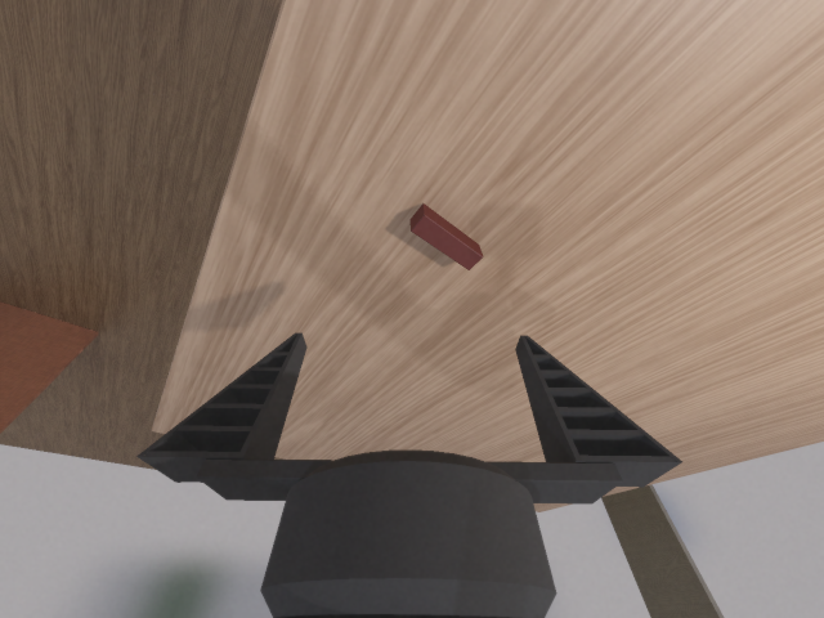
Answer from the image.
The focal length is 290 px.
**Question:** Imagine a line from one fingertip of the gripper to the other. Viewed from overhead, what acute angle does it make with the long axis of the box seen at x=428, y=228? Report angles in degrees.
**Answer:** 37 degrees

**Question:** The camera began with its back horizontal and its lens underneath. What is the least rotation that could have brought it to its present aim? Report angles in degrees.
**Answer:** 44 degrees

